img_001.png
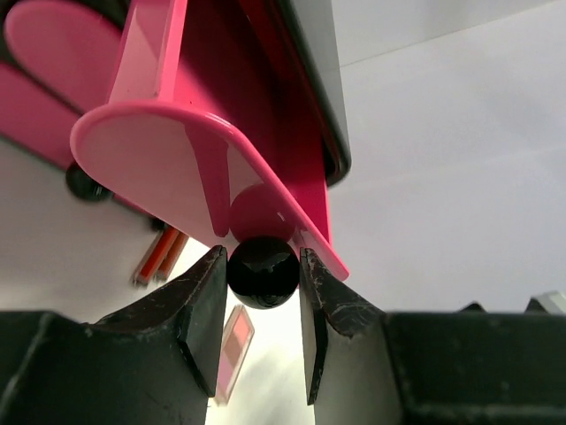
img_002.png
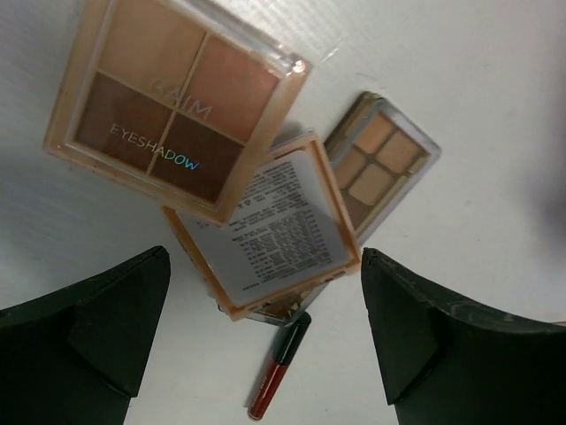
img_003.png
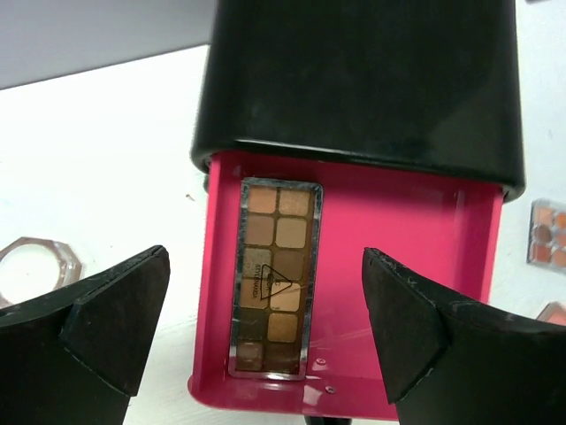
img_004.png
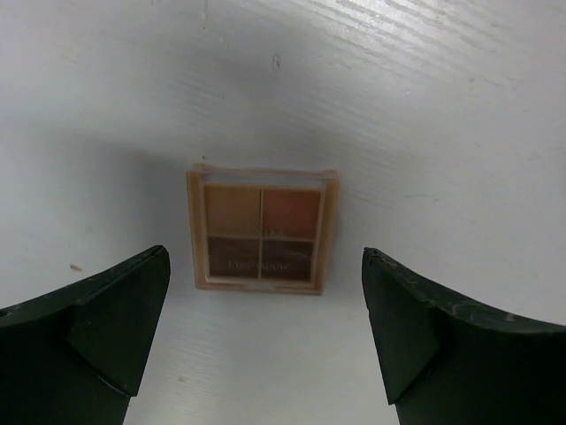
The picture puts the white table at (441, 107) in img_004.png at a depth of 14.6 centimetres.
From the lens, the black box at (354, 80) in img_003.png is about 18.5 centimetres away.
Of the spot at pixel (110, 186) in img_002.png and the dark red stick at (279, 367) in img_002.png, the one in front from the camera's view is the spot at pixel (110, 186) in img_002.png.
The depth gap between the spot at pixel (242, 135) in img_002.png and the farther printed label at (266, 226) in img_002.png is 2.4 centimetres.
